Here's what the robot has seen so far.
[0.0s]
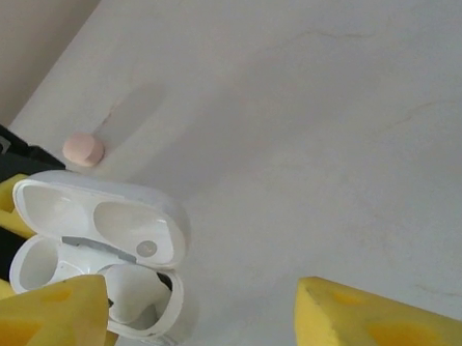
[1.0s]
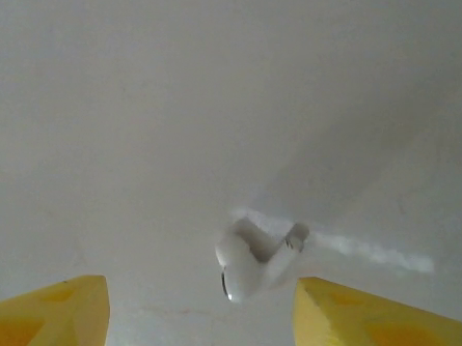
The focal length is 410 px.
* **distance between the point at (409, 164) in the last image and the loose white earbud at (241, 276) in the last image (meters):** 0.074
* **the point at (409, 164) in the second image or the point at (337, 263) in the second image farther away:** point at (337, 263) in the second image
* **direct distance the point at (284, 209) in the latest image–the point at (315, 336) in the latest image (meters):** 0.060
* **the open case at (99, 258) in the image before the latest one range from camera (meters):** 0.119
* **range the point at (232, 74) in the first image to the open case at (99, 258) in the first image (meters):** 0.406
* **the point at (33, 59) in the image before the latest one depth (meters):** 0.692
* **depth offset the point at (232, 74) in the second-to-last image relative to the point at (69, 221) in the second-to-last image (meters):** 0.376
